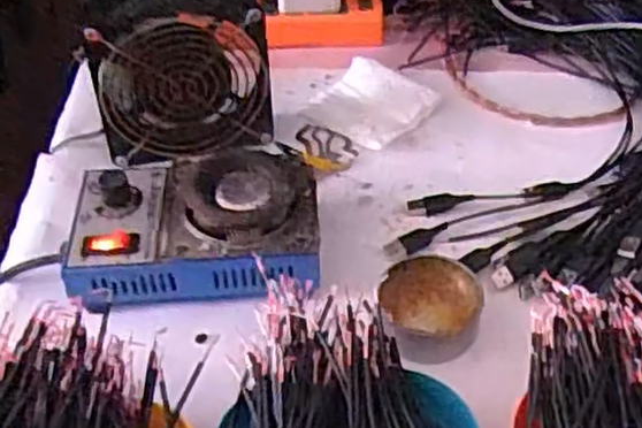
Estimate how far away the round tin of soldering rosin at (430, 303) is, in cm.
50.1
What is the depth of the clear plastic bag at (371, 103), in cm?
66.3
